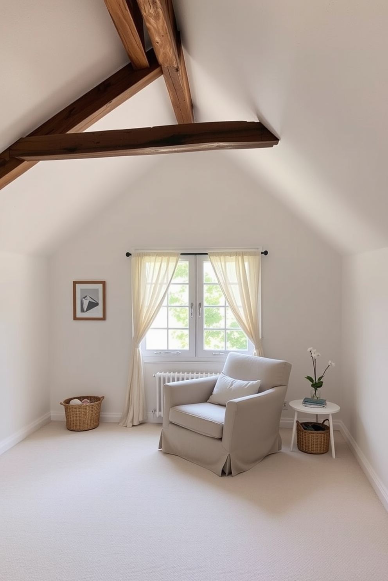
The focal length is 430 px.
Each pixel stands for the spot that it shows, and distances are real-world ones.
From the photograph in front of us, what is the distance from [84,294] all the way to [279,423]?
8.46 feet

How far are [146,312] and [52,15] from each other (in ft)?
10.1

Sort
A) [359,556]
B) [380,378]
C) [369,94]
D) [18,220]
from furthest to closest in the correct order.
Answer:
1. [18,220]
2. [380,378]
3. [359,556]
4. [369,94]

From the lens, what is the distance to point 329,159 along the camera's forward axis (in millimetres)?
2510

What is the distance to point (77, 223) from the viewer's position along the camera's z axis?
4.80 meters

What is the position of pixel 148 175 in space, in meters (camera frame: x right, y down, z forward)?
(-0.51, -1.30, 4.86)

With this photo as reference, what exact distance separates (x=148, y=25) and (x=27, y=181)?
163 cm

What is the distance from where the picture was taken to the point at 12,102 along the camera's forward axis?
2.58 meters

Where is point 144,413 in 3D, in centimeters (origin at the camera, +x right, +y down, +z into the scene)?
(-55, 138, 483)

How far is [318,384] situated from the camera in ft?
13.4

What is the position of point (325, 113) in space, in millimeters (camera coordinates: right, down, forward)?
(631, -851, 2072)

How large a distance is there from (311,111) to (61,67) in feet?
5.05

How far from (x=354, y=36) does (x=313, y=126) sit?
0.84 meters

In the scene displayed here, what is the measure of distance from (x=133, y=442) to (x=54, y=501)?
1260 millimetres

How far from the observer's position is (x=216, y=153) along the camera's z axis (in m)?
4.75

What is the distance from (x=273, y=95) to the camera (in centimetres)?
238

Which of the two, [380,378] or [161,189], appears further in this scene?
[161,189]

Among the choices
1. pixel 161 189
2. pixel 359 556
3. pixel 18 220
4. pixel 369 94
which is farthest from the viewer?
pixel 161 189

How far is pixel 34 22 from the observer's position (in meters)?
2.26

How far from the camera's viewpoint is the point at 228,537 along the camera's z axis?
260 cm

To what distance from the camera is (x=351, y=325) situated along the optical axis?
4.16m

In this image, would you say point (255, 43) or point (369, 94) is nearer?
point (369, 94)

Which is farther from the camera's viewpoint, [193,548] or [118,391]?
[118,391]
